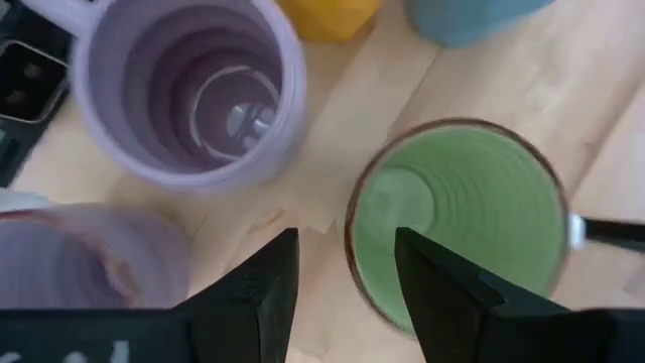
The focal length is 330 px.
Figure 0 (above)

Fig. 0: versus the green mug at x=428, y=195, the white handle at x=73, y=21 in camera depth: closer
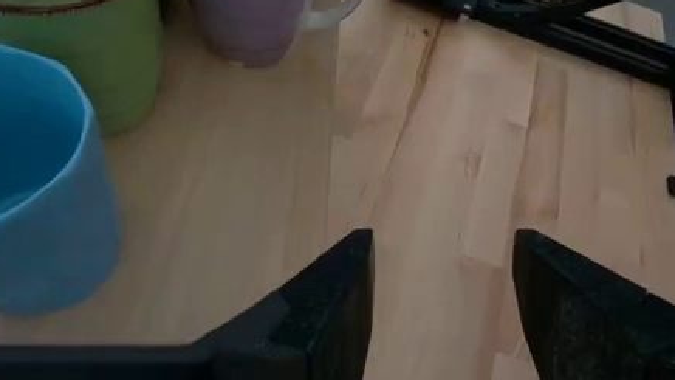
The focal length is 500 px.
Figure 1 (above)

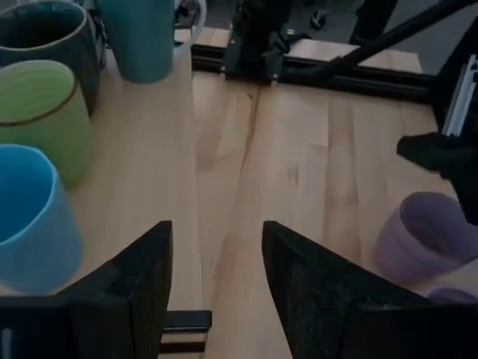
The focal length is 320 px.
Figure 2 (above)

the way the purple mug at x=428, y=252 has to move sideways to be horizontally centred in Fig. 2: left.
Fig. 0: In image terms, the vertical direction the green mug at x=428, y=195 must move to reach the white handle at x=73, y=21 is up.
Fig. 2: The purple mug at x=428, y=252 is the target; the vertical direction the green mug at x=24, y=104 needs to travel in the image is down.
